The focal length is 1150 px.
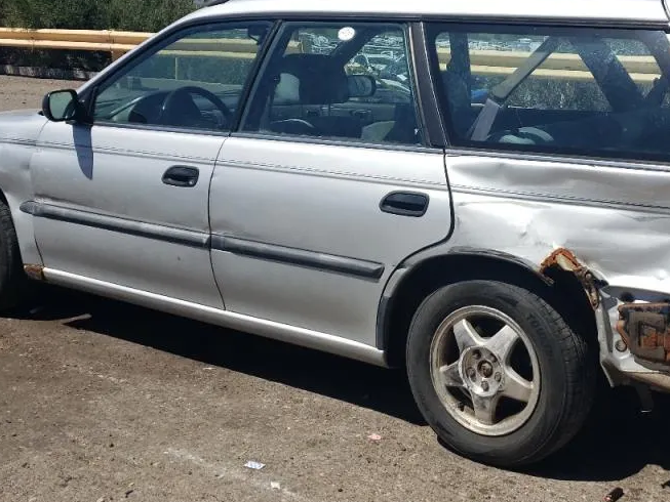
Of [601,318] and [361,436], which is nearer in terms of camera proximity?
[601,318]

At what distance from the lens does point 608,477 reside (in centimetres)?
426

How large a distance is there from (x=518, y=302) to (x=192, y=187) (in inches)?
67.6

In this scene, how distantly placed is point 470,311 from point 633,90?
3.32ft

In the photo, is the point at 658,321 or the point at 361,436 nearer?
the point at 658,321

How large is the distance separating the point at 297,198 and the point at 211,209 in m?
0.49

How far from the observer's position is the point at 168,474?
4.37m

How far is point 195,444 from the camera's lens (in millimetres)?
4645

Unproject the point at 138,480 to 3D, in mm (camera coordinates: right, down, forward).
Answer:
(-714, 842, 4322)

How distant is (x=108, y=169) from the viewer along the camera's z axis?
18.1ft

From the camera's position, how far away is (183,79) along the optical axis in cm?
557

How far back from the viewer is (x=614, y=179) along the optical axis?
388cm

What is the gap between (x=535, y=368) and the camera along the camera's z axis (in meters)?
4.13

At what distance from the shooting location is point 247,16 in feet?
17.2

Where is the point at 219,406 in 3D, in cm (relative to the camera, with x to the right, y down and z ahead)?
(-50, 67, 506)

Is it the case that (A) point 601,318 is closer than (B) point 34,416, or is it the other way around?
(A) point 601,318

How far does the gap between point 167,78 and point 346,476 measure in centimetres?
225

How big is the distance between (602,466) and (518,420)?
42 cm

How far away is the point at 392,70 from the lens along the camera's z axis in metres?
4.73

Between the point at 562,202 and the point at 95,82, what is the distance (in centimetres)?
271

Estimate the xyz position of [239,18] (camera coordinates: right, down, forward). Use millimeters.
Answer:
(-427, -1052, 5268)
